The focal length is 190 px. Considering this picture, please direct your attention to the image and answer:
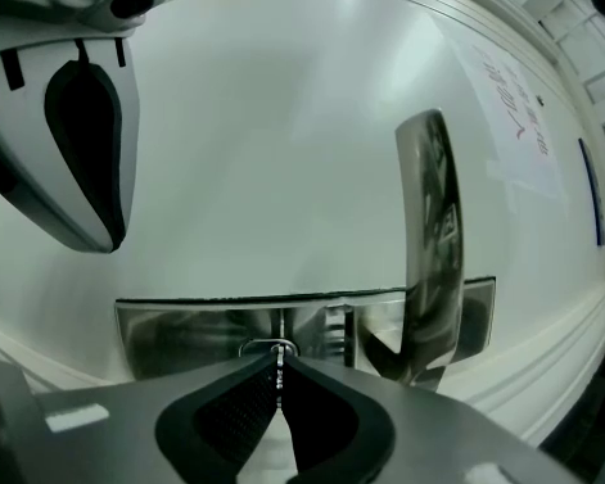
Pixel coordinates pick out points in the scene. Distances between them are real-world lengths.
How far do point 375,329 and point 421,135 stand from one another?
0.353 feet

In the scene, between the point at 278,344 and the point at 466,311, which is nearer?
the point at 278,344

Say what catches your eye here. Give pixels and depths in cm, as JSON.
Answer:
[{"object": "thin metal key", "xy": [280, 363], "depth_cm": 9.6}, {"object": "lever handle", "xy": [429, 238], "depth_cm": 6.9}, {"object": "steel lock plate", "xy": [189, 329], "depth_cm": 10.9}]

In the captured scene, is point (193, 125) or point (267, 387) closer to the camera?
point (267, 387)

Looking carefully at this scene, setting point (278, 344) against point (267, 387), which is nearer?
point (267, 387)

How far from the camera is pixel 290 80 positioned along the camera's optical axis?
0.14 m

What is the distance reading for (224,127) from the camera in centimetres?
13.3

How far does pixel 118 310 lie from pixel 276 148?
6.88 inches

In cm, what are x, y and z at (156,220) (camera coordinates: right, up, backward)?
(-10.9, 1.9, -12.4)

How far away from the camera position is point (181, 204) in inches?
4.98

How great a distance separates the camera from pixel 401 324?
0.11m

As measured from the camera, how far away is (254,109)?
0.14 meters

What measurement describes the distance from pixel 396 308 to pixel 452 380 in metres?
0.10

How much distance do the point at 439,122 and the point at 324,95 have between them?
11.2cm

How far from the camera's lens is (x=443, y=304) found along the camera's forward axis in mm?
63

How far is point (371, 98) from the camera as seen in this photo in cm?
14.4

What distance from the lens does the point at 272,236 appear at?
129mm

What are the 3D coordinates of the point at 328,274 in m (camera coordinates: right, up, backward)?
(0.018, -0.022, -0.130)
